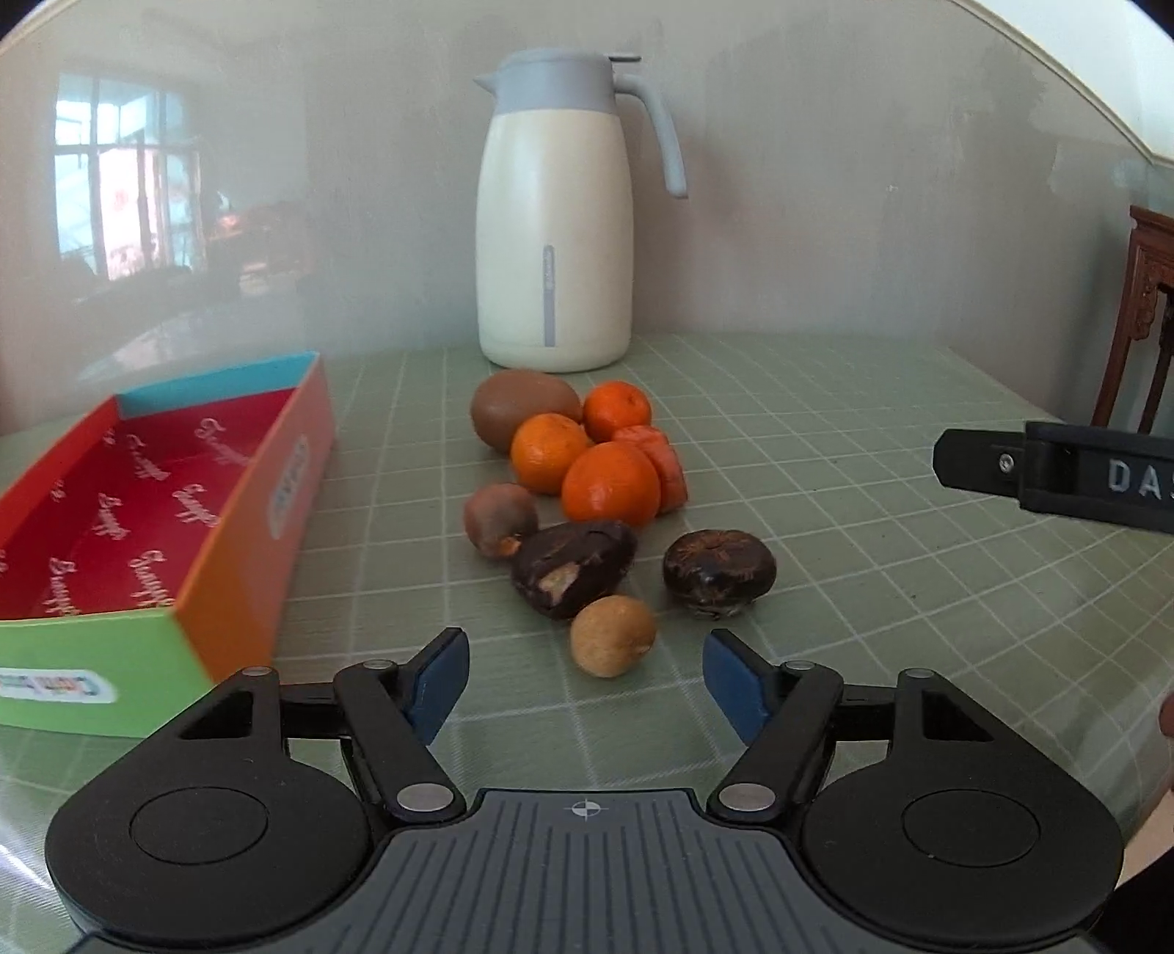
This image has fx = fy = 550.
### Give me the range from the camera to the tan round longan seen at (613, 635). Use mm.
around 160 mm

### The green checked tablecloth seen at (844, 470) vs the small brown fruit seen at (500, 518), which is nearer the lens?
the small brown fruit

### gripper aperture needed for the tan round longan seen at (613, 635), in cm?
around 2.8 cm

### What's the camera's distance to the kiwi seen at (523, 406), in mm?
around 276 mm

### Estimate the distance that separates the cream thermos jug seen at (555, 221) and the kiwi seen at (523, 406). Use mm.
around 175 mm

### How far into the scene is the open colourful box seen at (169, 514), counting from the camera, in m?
around 0.241 m

